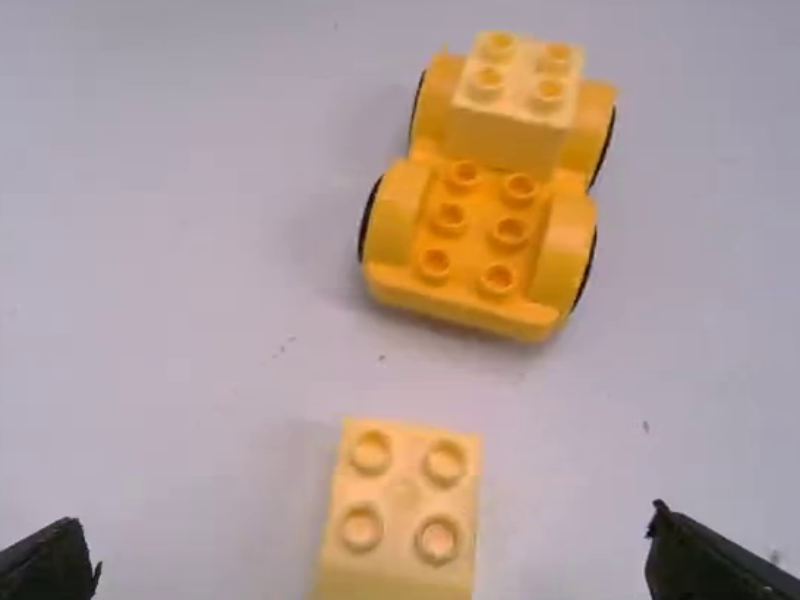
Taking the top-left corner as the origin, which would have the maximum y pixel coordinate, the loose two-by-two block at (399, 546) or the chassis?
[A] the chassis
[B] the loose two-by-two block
B
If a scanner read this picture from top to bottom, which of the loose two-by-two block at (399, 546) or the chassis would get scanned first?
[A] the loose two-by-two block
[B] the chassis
B
